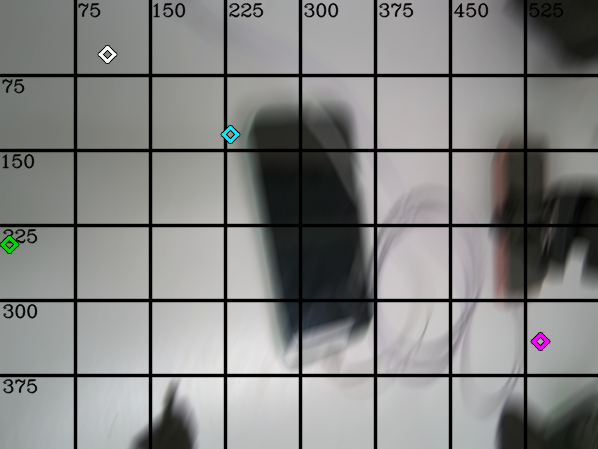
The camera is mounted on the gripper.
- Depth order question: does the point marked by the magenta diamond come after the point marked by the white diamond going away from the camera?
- Yes.
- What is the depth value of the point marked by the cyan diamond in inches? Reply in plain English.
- The point marked by the cyan diamond has a depth from the camera of 7.7in.
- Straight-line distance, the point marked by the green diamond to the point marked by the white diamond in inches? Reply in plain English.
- From the point marked by the green diamond to the point marked by the white diamond it is 3.6in.
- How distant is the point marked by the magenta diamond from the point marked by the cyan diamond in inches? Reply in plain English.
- Straight-line distance, the point marked by the cyan diamond to the point marked by the magenta diamond: 15.4in.
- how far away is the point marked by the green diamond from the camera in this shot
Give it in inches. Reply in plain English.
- The point marked by the green diamond lies at roughly 6.5in from the camera.
